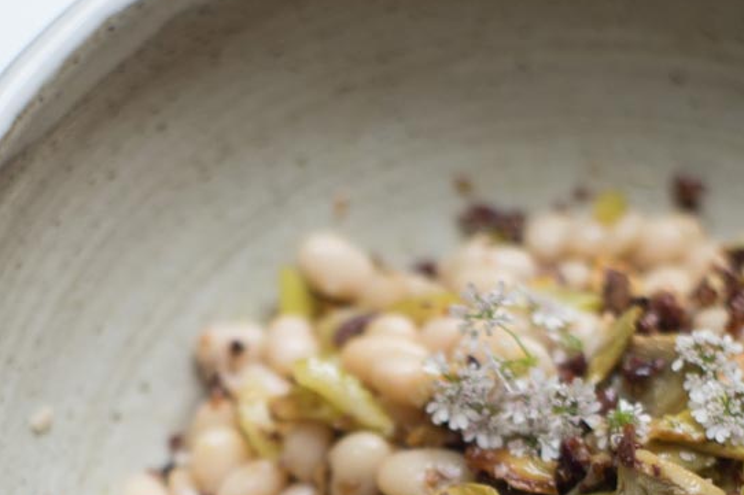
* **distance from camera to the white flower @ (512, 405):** 0.465 metres
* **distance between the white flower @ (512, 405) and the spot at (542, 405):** 0.006 metres
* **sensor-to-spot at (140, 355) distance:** 0.523 metres
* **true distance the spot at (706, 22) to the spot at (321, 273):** 0.101 metres
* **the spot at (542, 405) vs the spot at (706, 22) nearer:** the spot at (542, 405)
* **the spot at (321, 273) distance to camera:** 0.523 metres
